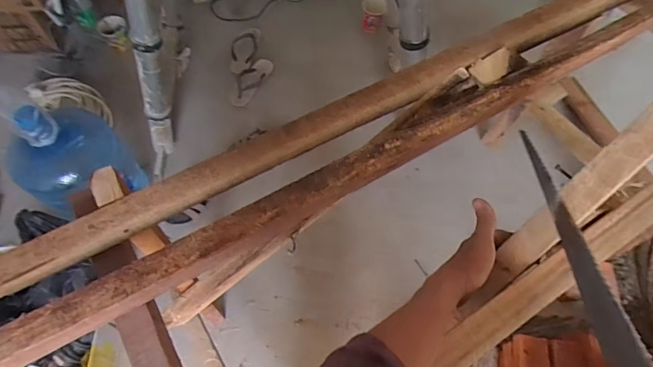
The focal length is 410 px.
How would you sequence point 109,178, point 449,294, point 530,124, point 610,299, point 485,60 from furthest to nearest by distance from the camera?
1. point 530,124
2. point 485,60
3. point 109,178
4. point 449,294
5. point 610,299

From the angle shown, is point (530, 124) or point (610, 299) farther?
point (530, 124)

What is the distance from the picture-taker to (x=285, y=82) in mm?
1673

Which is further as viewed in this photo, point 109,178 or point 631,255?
point 631,255

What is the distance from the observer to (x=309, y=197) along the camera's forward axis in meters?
0.510

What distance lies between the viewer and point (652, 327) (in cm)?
118.6

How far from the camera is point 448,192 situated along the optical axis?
146.4cm

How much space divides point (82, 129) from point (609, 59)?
1870 mm

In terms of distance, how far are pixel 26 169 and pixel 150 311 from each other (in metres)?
0.859

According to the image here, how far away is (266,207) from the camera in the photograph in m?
0.501

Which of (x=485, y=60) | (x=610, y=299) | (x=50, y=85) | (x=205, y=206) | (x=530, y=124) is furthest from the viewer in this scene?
(x=50, y=85)

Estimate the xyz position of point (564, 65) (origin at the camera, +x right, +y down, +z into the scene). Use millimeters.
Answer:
(360, -179, 627)

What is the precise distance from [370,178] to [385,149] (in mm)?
43

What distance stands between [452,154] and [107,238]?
121.7 cm

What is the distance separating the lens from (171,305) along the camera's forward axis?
862 millimetres

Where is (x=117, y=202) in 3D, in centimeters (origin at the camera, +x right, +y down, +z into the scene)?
(-25.2, 2.3, 50.0)

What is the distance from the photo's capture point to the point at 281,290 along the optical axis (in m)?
1.269

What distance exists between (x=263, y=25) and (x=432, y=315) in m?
1.604

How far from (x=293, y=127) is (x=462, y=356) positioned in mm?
334

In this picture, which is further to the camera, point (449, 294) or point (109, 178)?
point (109, 178)

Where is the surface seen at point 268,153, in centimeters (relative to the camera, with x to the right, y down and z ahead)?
(-7.6, -4.0, 54.6)

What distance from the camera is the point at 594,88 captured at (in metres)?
1.669

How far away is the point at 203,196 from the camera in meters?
0.534
